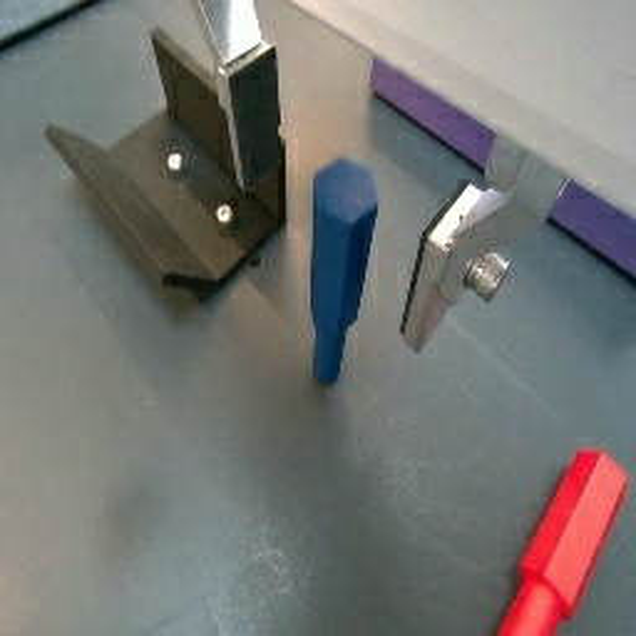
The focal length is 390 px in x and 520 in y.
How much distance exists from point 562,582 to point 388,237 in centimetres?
16.0

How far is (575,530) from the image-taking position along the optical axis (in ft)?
0.53

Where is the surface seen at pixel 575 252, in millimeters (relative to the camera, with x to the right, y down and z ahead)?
(170, -32, 247)

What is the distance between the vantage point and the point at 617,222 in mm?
227

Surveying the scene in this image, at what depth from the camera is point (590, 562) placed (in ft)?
0.52

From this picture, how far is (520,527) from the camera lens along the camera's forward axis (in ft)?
0.59

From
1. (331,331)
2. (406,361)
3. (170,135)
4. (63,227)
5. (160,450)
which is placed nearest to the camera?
(331,331)

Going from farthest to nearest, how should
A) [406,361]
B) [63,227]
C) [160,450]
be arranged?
[63,227] > [406,361] > [160,450]

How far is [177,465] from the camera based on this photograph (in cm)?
18.9

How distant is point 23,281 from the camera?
0.23 meters

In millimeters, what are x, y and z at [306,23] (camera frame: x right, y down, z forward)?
(-4, -198, 345)

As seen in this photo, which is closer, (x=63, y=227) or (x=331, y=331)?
(x=331, y=331)

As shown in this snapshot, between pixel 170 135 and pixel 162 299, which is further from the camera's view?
pixel 170 135

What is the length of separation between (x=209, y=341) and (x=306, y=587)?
0.11m

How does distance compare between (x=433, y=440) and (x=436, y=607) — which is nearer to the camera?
(x=436, y=607)

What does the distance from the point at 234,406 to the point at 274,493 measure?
4.0cm

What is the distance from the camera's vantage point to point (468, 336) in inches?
8.70

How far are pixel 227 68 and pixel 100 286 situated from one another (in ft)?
0.46

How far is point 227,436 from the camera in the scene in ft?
0.64

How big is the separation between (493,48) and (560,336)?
0.20m

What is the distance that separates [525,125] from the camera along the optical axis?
0.209 ft

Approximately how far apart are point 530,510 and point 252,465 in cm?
13.5

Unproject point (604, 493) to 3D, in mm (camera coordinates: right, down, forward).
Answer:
(129, 58, 168)
